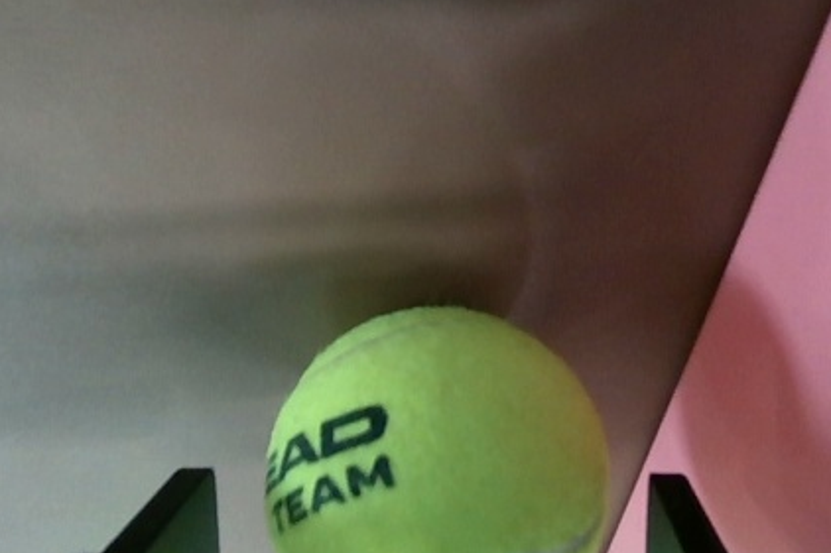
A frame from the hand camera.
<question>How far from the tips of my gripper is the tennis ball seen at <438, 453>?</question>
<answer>Around 1.9 inches</answer>
